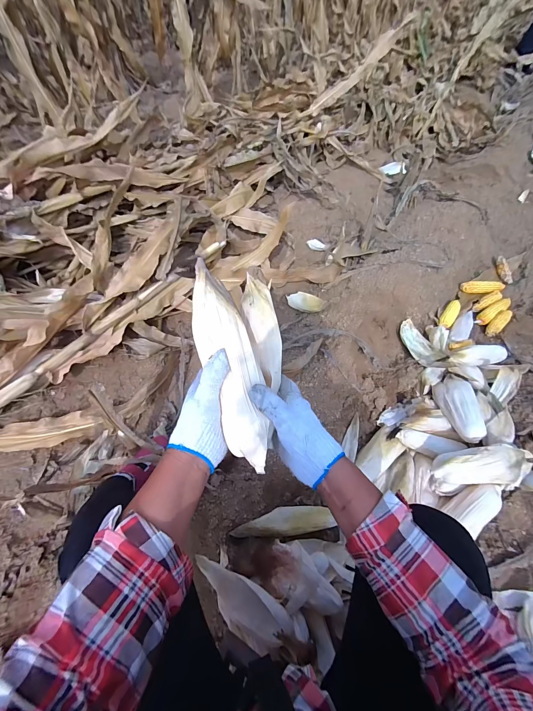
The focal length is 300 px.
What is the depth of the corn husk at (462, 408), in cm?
84.1
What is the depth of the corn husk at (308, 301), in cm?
112.8
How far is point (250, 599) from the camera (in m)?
0.507
